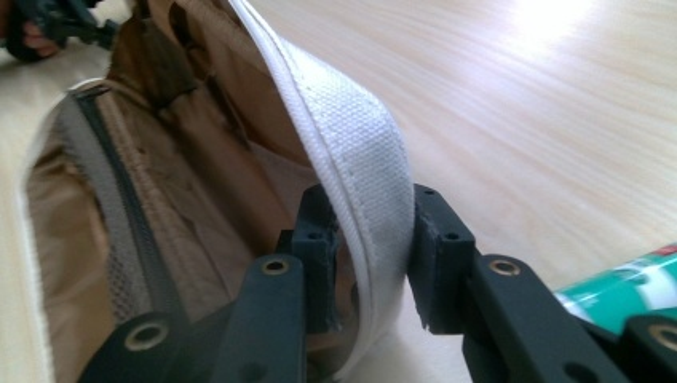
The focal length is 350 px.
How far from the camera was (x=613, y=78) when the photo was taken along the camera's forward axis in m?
0.233

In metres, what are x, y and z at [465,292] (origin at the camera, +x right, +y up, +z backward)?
(0.028, -0.022, -0.075)

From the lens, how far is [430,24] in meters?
0.302

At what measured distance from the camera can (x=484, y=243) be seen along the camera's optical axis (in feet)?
0.547

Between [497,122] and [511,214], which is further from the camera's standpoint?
[497,122]

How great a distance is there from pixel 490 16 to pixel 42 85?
396mm

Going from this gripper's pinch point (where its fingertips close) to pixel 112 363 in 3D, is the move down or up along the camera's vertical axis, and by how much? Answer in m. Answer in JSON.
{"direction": "down", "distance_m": 0.017}

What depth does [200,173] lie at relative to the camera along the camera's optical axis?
20.2 cm

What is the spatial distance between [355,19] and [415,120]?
15.1cm

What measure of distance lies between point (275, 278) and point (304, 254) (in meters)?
0.011

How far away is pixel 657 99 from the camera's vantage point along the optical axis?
21.7 cm

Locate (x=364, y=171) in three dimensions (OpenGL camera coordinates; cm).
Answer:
(0.6, 0.5, -7.7)

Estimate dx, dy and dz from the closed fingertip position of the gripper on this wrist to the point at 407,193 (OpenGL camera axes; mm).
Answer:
(8, 8, 28)

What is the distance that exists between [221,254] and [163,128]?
0.340ft

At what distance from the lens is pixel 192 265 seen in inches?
6.46

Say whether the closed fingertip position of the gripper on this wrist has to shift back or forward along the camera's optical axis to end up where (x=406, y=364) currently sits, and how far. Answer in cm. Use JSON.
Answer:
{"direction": "forward", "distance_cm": 2.4}

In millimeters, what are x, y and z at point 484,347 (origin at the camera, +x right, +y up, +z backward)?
(29, -30, -67)

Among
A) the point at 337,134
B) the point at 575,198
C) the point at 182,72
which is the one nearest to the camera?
the point at 337,134

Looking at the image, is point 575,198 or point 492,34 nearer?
point 575,198

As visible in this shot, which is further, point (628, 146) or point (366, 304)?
point (628, 146)

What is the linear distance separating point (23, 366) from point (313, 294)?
160 mm

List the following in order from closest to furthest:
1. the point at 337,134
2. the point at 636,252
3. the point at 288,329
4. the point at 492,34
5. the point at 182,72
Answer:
the point at 288,329
the point at 337,134
the point at 636,252
the point at 182,72
the point at 492,34

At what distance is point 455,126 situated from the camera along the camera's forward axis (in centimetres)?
21.8

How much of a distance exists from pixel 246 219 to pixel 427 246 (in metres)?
0.121

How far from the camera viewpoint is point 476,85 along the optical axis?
24.3 cm

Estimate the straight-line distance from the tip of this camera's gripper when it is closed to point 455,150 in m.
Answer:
0.117

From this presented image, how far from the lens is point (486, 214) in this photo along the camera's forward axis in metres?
0.176
